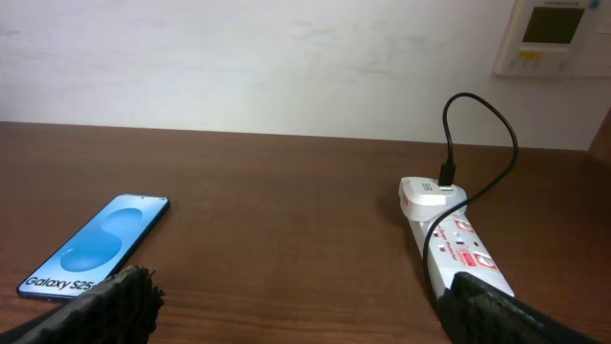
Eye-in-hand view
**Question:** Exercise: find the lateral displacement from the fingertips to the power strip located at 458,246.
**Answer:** 162mm to the right

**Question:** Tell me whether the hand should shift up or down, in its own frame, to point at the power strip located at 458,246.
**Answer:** down

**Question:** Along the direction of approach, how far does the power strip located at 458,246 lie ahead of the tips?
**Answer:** about 191mm

